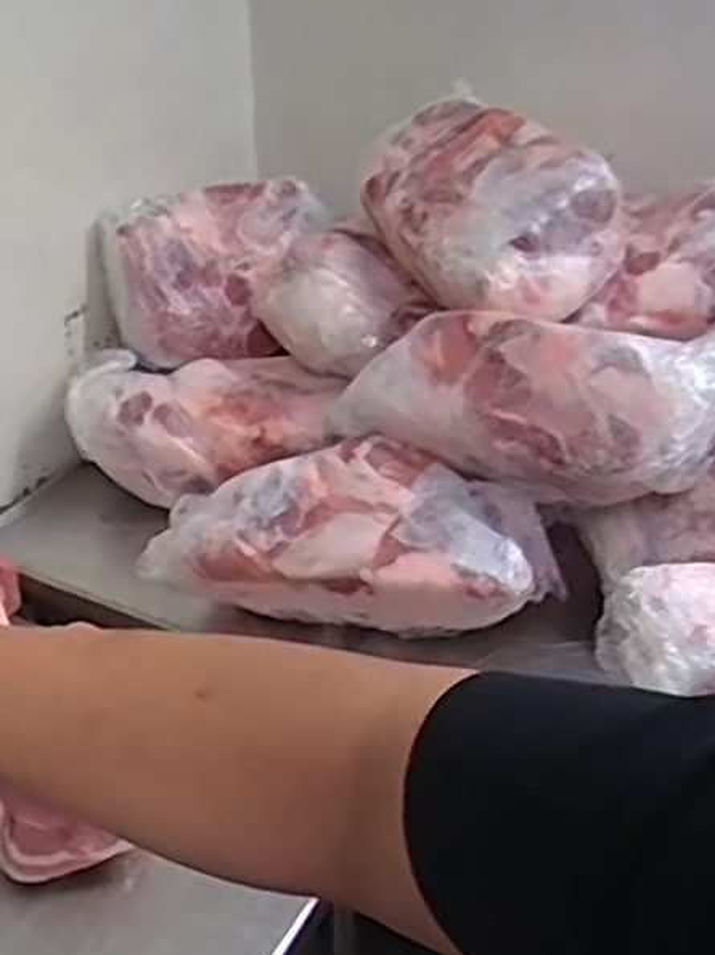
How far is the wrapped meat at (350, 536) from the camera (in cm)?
106.5
